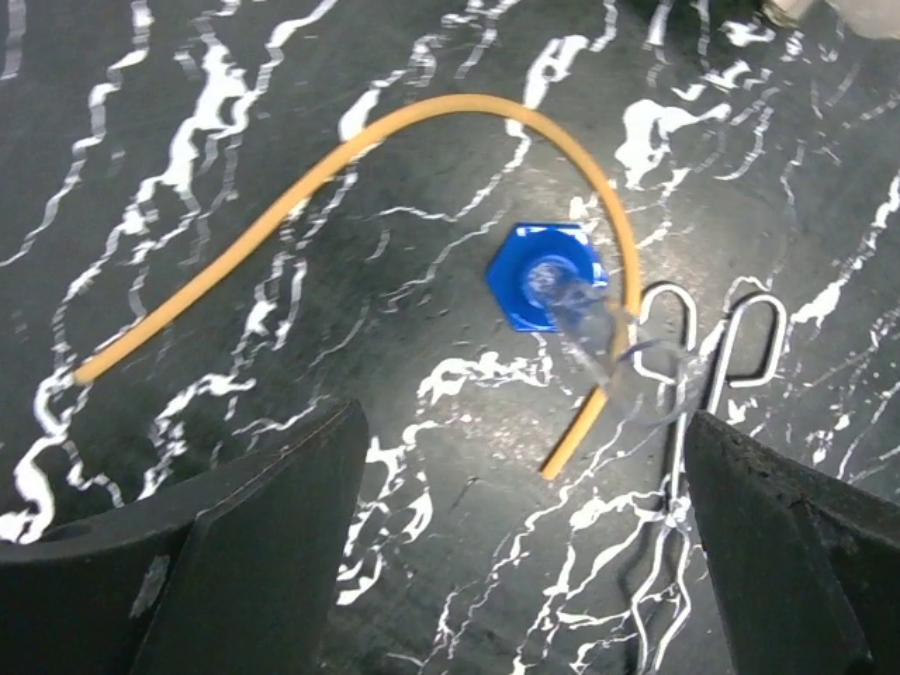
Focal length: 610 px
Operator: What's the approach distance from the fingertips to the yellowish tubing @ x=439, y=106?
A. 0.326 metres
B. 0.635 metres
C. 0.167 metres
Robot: C
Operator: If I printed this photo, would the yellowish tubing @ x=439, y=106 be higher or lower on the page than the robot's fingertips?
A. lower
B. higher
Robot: B
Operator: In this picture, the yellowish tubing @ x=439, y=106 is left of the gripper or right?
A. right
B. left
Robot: B
